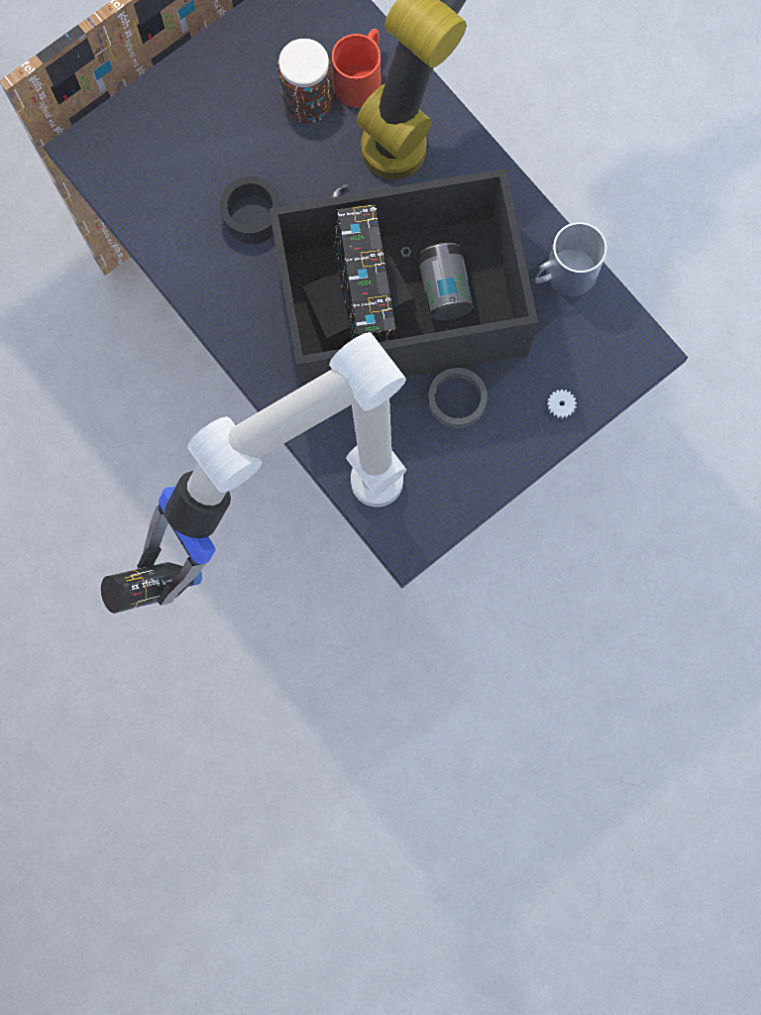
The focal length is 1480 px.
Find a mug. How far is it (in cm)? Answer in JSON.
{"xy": [357, 67], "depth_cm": 255.4}
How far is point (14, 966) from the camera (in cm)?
284.1
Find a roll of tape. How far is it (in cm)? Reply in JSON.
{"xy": [240, 192], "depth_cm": 248.9}
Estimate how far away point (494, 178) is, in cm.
234.0
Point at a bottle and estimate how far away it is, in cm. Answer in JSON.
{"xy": [140, 586], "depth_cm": 198.0}
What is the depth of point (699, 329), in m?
3.090
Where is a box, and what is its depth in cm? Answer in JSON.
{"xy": [364, 273], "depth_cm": 228.1}
